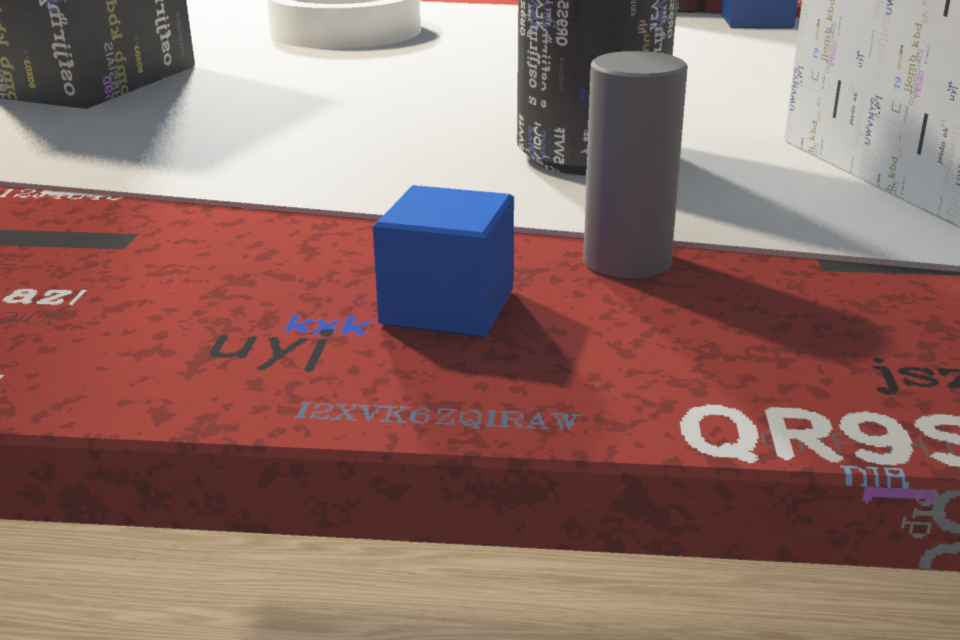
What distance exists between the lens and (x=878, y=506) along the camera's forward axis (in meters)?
0.252

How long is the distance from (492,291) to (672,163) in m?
0.073

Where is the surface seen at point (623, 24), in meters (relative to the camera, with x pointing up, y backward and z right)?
(0.111, -0.397, 0.054)

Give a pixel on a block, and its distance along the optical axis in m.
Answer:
(444, 260), 0.303 m

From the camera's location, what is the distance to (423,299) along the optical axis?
311 mm

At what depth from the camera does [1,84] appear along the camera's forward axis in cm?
53.5

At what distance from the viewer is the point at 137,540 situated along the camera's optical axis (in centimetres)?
136.9

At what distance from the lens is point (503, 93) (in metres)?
0.541

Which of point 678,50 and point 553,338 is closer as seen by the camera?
point 553,338

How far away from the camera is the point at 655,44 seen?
407mm

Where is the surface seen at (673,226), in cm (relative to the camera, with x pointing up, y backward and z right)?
(3.1, -34.7, 6.4)

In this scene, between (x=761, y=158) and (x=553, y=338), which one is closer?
(x=553, y=338)

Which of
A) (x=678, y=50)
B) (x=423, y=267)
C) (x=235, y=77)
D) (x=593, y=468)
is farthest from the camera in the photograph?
(x=678, y=50)

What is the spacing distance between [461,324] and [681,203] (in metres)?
0.131

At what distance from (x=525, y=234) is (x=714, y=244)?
0.220ft

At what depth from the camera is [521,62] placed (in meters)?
0.425

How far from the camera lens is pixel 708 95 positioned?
535 millimetres

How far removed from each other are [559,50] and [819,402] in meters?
0.187
